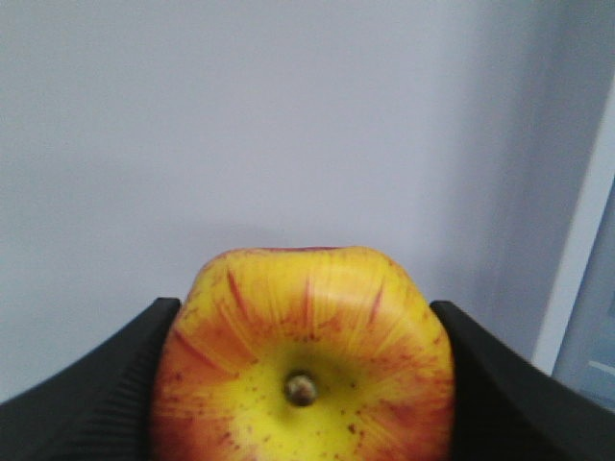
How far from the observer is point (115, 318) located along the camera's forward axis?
0.199 meters

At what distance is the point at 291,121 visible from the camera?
0.568ft

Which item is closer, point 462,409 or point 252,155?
point 462,409

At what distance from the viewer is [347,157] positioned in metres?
0.175

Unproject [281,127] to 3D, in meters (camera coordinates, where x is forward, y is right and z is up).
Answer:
(0.174, -0.010, 0.033)

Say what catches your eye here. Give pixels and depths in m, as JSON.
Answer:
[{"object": "apple", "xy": [307, 354], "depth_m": 0.093}]

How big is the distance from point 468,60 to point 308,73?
0.054 metres

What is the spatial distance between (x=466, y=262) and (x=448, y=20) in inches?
3.38

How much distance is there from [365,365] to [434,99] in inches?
4.23

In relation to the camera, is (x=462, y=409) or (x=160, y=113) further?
(x=160, y=113)

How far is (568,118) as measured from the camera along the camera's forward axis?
0.489 feet

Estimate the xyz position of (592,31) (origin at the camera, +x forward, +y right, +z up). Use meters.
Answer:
(0.141, 0.083, 0.055)

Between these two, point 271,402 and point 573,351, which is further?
point 573,351

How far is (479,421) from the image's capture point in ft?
0.228

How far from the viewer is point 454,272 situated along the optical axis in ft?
0.593

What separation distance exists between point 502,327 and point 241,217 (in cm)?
10.6

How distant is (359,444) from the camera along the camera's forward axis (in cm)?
8.9

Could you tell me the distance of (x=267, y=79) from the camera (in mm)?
170
